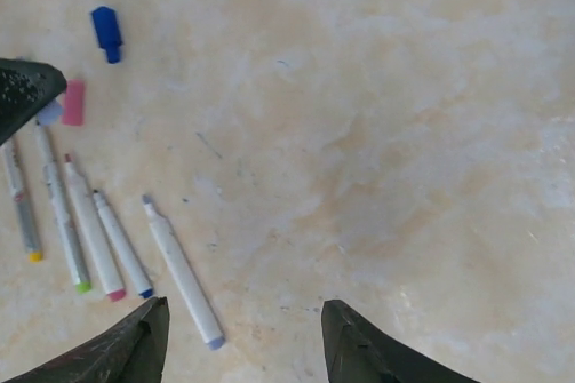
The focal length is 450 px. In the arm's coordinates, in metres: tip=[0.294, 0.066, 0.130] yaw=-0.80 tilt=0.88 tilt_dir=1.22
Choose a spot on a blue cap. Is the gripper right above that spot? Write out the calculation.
Blue cap: pixel (104, 15)
Where the gripper would land: (345, 265)
Offset right in the image: about -0.156 m
Offset up in the image: about 0.153 m
Image right, in the arm's axes = (cos(yaw), sin(yaw)) = (cos(-0.80), sin(-0.80)) = (0.697, -0.717)
Image up, in the arm's axes = (-sin(yaw), cos(yaw)) = (0.717, 0.697)
Move = offset right * image right + offset up * image up = -0.156 * (0.697, -0.717) + 0.153 * (0.717, 0.697) = (0.001, 0.218) m
Goal = tip + move = (0.294, 0.066) + (0.001, 0.218) = (0.295, 0.284) m
Length of the move = sqrt(0.001^2 + 0.218^2) = 0.218 m
Lined up (within 0.02 m)? 0.218 >= 0.02, so no
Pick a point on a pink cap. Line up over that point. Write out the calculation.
Pink cap: pixel (77, 86)
Where the gripper would land: (345, 265)
Offset right in the image: about -0.193 m
Offset up in the image: about 0.115 m
Image right, in the arm's axes = (cos(yaw), sin(yaw)) = (cos(-0.80), sin(-0.80)) = (0.697, -0.717)
Image up, in the arm's axes = (-sin(yaw), cos(yaw)) = (0.717, 0.697)
Move = offset right * image right + offset up * image up = -0.193 * (0.697, -0.717) + 0.115 * (0.717, 0.697) = (-0.052, 0.219) m
Goal = tip + move = (0.294, 0.066) + (-0.052, 0.219) = (0.242, 0.285) m
Length of the move = sqrt((-0.052)^2 + 0.219^2) = 0.225 m
Lined up already (within 0.02 m)? 0.225 >= 0.02, so no
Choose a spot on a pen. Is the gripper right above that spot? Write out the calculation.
Pen: pixel (69, 237)
Where the gripper would land: (345, 265)
Offset right in the image: about -0.206 m
Offset up in the image: about 0.008 m
Image right, in the arm's axes = (cos(yaw), sin(yaw)) = (cos(-0.80), sin(-0.80)) = (0.697, -0.717)
Image up, in the arm's axes = (-sin(yaw), cos(yaw)) = (0.717, 0.697)
Move = offset right * image right + offset up * image up = -0.206 * (0.697, -0.717) + 0.008 * (0.717, 0.697) = (-0.138, 0.153) m
Goal = tip + move = (0.294, 0.066) + (-0.138, 0.153) = (0.156, 0.219) m
Length of the move = sqrt((-0.138)^2 + 0.153^2) = 0.206 m
Lined up (within 0.02 m)? 0.206 >= 0.02, so no
